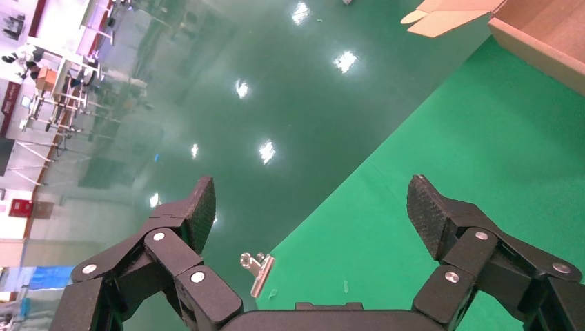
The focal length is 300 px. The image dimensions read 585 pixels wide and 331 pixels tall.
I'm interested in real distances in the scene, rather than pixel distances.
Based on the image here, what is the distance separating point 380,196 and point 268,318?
328mm

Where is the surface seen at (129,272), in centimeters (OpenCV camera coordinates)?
(-5.3, 3.3, 9.6)

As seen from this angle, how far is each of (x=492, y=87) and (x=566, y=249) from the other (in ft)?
0.553

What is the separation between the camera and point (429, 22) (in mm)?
358

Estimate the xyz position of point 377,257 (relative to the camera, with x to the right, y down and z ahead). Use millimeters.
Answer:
(102, 107, 362)

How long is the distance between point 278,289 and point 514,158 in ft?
1.191

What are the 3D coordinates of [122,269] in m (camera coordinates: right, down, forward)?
(-0.056, 0.033, 0.097)

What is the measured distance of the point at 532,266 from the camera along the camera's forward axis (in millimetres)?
92

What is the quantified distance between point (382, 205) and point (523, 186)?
14.4 centimetres

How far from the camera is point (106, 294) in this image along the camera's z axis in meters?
0.088

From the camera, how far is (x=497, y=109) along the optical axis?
308 millimetres

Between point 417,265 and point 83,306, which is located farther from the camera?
point 417,265

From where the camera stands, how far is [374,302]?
356 millimetres

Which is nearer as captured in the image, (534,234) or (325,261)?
(534,234)

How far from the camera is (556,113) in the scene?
10.67 inches

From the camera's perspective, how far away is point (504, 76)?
31.1cm

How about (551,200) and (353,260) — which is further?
(353,260)

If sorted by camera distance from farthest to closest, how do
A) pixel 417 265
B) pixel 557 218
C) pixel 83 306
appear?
pixel 417 265
pixel 557 218
pixel 83 306

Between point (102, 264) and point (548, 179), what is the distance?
1.095 ft

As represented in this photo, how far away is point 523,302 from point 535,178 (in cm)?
22.8

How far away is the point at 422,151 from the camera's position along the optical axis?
35.6 cm

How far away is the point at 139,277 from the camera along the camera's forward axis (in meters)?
0.099

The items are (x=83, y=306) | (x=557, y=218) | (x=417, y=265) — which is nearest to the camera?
(x=83, y=306)
